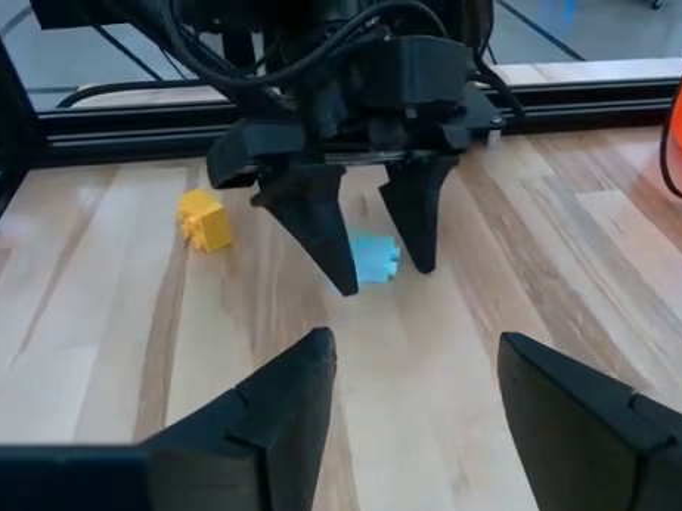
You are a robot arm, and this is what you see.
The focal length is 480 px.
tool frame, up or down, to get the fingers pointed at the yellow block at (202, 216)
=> down
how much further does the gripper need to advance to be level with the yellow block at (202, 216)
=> about 21.5 cm
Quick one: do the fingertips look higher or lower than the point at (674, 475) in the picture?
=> higher
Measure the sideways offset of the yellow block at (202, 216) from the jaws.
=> left 12.4 cm
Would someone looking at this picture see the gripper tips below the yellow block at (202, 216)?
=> yes
